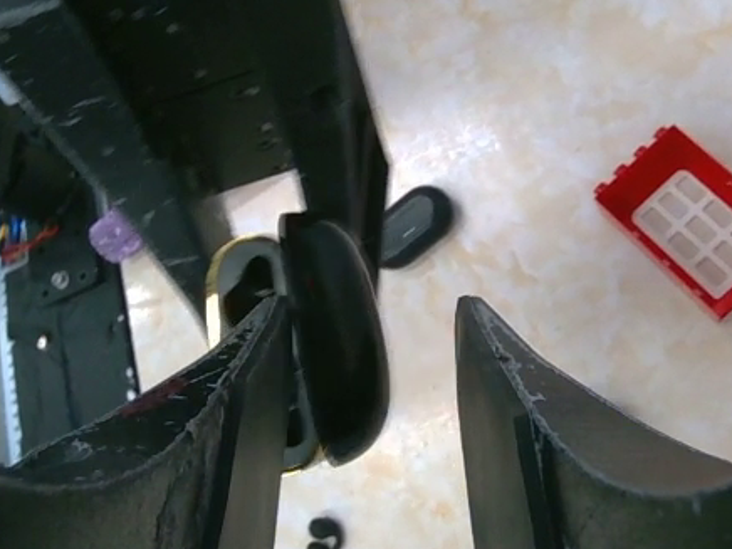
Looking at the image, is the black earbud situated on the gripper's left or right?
left
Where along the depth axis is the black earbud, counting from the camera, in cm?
roughly 47.0 centimeters
